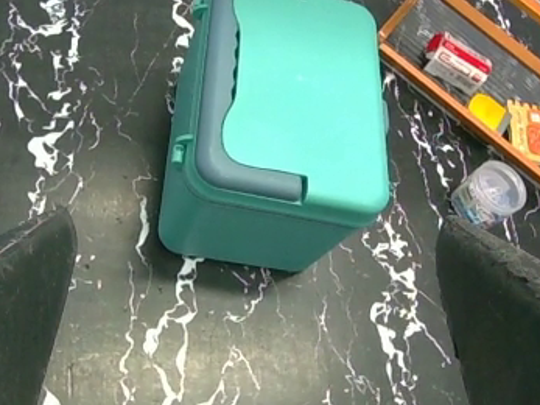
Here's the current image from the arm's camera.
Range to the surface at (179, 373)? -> 506 mm
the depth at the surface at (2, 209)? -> 508 mm
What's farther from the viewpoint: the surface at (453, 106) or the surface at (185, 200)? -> the surface at (453, 106)
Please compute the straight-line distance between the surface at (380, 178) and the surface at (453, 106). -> 296 mm
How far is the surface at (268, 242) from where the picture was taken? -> 504 mm
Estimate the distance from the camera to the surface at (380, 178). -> 459 mm
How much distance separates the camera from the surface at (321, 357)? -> 553 mm
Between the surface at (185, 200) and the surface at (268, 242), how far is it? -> 89 mm
